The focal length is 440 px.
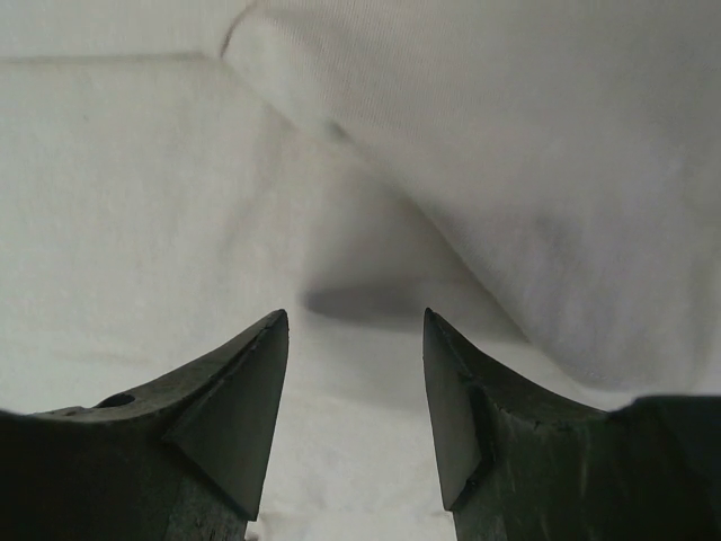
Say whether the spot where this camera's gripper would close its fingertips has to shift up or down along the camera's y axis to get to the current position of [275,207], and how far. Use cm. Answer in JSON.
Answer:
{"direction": "up", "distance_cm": 3.8}

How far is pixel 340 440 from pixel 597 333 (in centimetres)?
11.7

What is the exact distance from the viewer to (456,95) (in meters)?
0.121

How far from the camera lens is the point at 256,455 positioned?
109mm

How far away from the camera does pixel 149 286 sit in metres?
0.170

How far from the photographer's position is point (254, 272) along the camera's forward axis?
16.0 centimetres

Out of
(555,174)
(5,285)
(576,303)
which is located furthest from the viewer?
(5,285)

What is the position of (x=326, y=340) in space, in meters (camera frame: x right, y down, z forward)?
(-0.017, 0.028, 0.172)

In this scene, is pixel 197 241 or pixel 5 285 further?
pixel 5 285

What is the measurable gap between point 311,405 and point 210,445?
0.379 ft

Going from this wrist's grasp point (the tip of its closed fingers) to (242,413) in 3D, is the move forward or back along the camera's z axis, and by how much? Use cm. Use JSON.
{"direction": "back", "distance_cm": 5.2}

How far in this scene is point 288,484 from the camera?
22.1 cm

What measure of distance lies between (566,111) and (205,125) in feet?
0.344

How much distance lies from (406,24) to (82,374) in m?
0.201

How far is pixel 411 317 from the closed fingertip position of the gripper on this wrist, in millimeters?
23

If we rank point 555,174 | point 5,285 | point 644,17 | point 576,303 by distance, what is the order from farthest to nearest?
point 5,285 → point 576,303 → point 555,174 → point 644,17

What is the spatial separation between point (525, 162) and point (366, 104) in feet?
0.160

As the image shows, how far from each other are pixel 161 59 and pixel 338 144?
0.056 metres

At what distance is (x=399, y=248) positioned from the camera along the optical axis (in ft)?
0.482

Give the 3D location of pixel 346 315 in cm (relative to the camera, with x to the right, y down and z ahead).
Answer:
(-0.9, 1.7, 16.4)

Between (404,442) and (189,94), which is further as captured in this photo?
(404,442)

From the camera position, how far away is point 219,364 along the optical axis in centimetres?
9.6

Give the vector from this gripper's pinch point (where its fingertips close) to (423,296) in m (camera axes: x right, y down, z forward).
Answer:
(0.024, -0.008, 0.006)

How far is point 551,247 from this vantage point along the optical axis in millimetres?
139

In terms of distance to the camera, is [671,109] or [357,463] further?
[357,463]

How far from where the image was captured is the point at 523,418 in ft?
0.201

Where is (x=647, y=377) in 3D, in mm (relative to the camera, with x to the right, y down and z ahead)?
(101, 39, 159)
